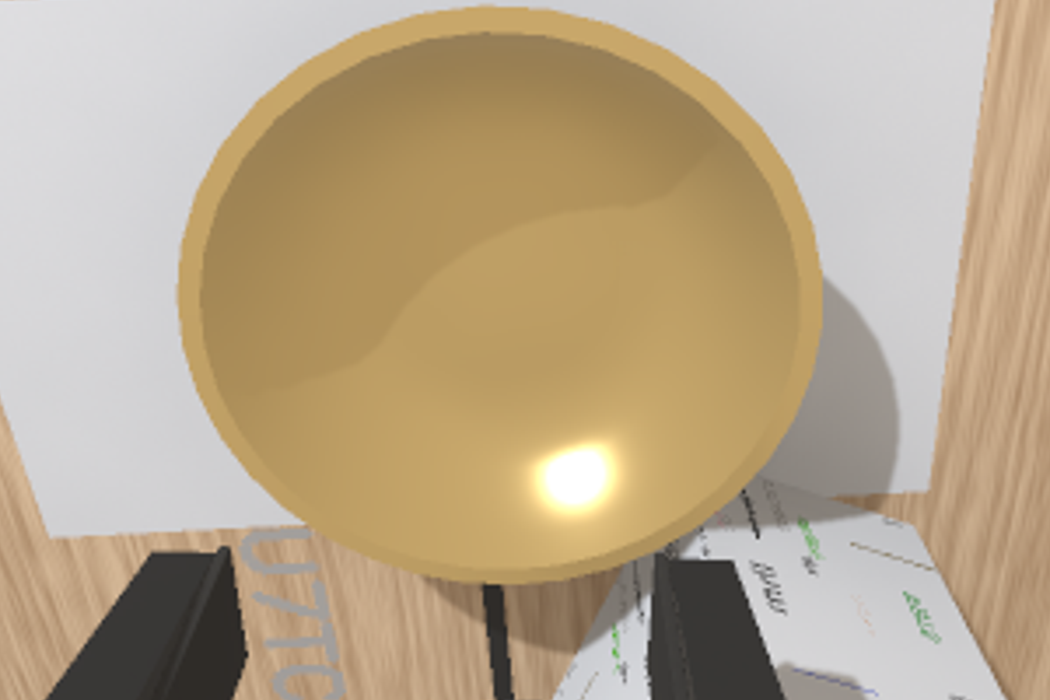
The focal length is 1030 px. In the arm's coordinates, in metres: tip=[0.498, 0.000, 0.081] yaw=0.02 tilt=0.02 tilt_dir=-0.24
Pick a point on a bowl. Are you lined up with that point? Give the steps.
Bowl: pixel (498, 295)
Spot straight below the gripper: (473, 331)
Error right in the image ~ 0.004 m
Error up in the image ~ 0.006 m
Image right, in the arm's axes = (cos(yaw), sin(yaw)) = (cos(0.02), sin(0.02)) = (1.000, 0.020)
Image up, in the arm's axes = (-sin(yaw), cos(yaw)) = (-0.020, 1.000)
Move = error right * image right + error up * image up = 0.004 * (1.000, 0.020) + 0.006 * (-0.020, 1.000) = (0.004, 0.006) m
New position = tip + move = (0.498, 0.000) + (0.004, 0.006) = (0.502, 0.006) m
Distance to move = sqrt(0.004**2 + 0.006**2) = 0.007 m
Lined up (within 0.02 m)? 0.007 < 0.02, so yes
